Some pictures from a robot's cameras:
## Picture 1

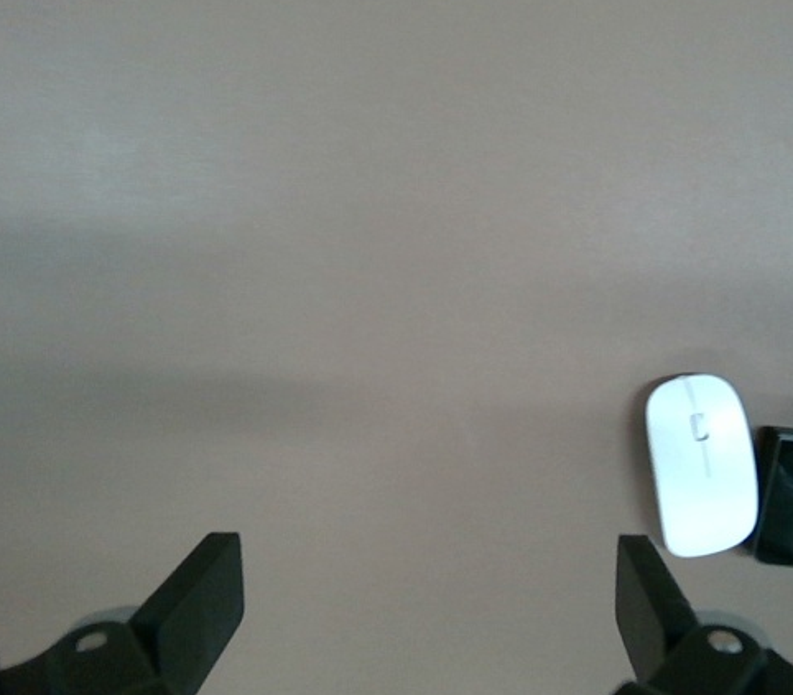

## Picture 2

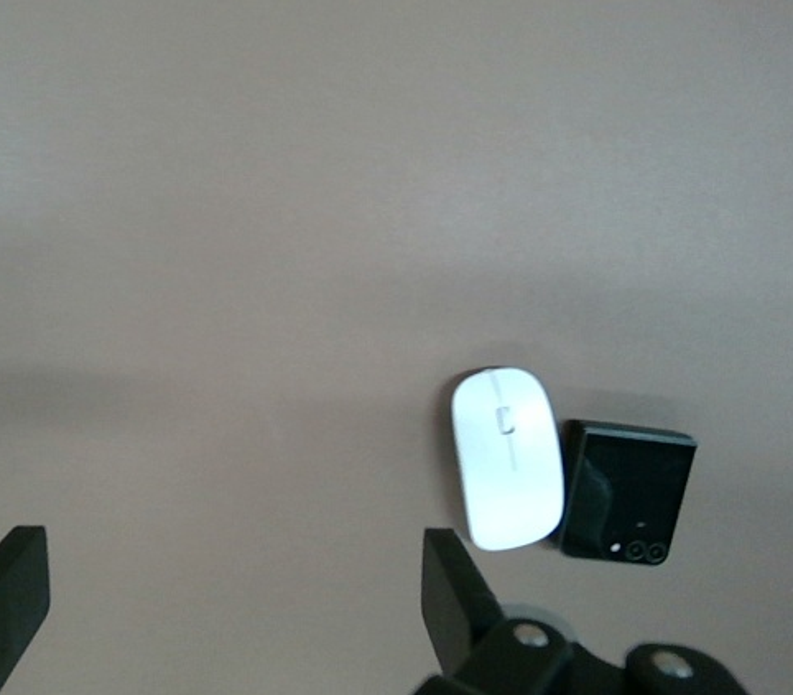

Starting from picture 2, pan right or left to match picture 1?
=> left
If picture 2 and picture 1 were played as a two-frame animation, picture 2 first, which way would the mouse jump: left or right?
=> right
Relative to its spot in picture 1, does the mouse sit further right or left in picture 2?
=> left
